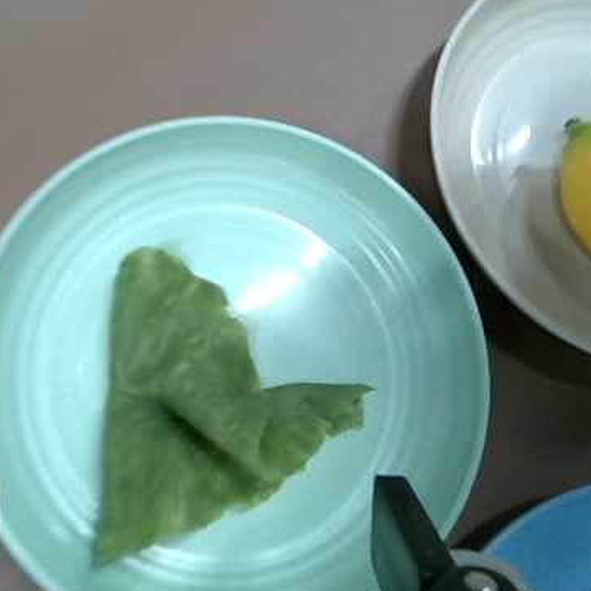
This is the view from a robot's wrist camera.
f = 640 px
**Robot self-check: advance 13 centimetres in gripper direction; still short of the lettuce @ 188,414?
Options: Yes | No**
No

